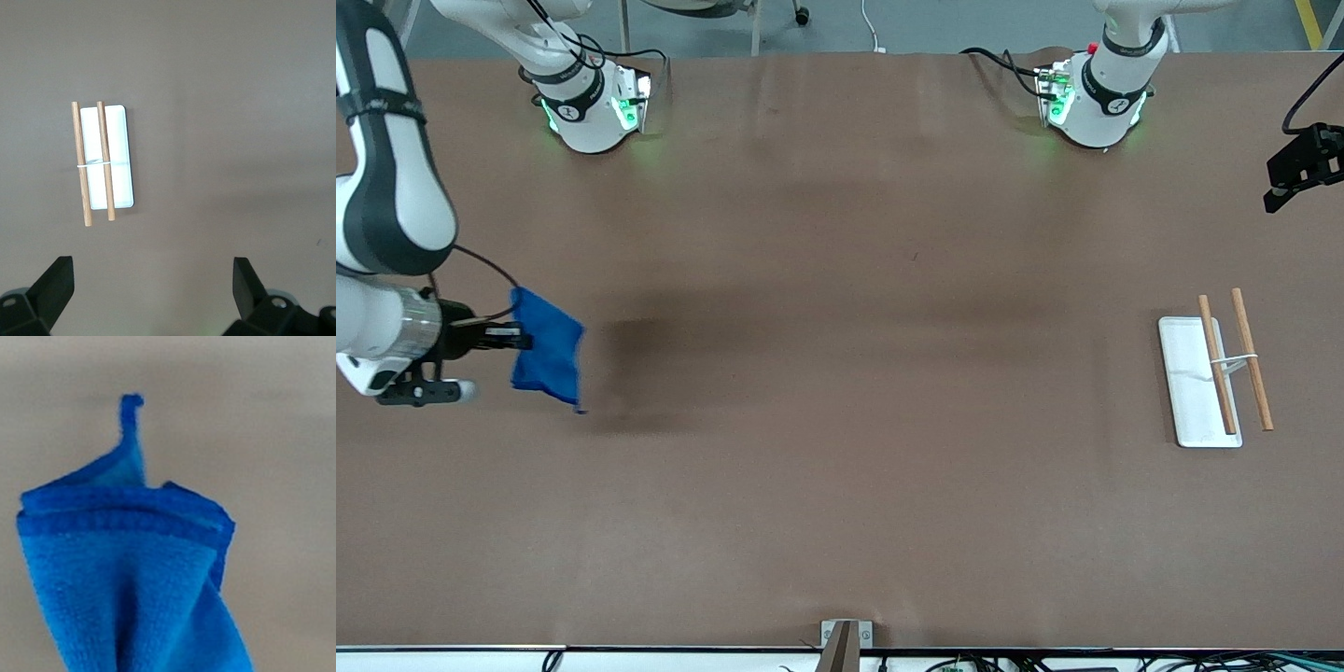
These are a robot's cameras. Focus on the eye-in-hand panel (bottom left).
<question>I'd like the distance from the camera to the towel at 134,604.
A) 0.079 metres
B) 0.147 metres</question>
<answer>B</answer>
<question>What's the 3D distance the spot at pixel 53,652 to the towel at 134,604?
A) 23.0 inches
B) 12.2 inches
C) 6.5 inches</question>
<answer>B</answer>
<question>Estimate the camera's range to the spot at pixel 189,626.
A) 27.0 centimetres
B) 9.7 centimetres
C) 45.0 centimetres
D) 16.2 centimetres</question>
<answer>D</answer>
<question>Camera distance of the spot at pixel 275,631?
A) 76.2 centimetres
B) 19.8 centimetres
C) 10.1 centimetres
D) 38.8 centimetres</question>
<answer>D</answer>
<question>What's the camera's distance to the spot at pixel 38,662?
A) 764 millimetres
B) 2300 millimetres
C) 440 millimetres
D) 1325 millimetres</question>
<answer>C</answer>
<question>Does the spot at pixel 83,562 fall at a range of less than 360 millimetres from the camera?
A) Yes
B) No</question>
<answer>A</answer>
